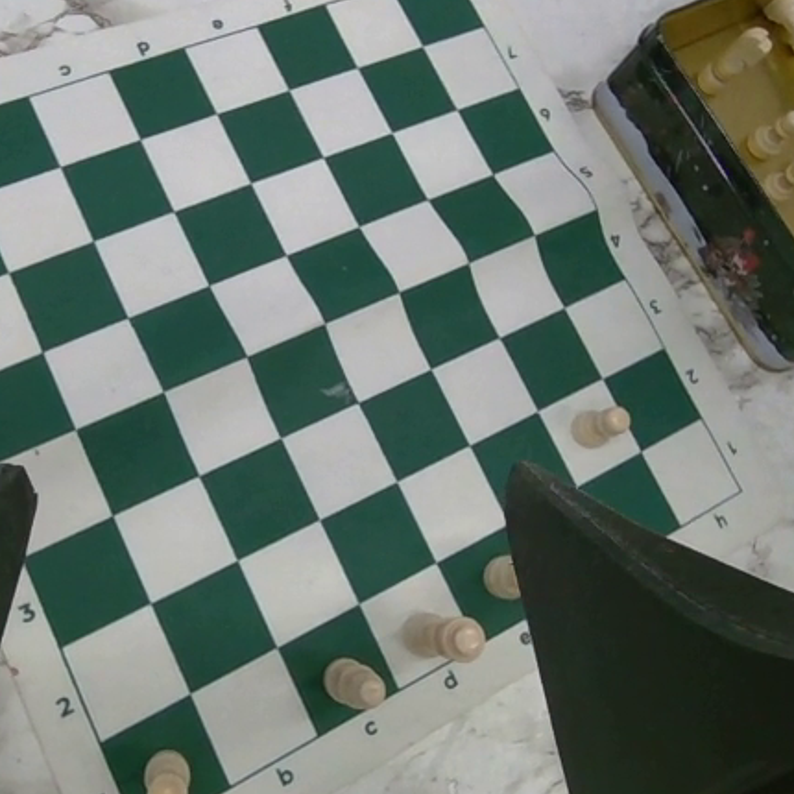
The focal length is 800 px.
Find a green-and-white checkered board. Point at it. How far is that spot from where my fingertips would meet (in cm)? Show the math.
Where the fingertips would meet: at (265, 482), depth ≈ 14.9 cm
Green-and-white checkered board: at (261, 287), depth ≈ 34.6 cm
Ahead = object depth - fingertip depth = 34.6 - 14.9 = 19.7 cm
Right of the fingertips ≈ -1.1 cm
Down from the fingertips ≈ -5.9 cm
Distance = √(ahead² + right² + down²) = √(19.7² + (-1.1)² + (-5.9)²) = 20.6 cm
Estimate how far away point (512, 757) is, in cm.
32.0
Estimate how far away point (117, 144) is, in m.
0.351
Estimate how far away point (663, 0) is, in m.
0.430
